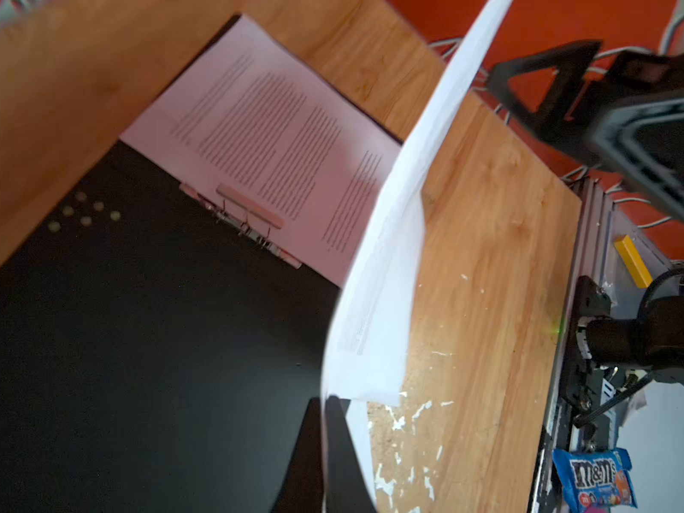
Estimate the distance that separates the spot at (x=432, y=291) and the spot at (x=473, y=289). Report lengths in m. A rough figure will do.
0.07 metres
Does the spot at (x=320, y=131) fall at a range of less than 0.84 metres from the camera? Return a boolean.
True
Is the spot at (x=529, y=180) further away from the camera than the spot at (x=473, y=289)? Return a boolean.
True
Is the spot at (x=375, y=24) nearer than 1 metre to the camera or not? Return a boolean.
True
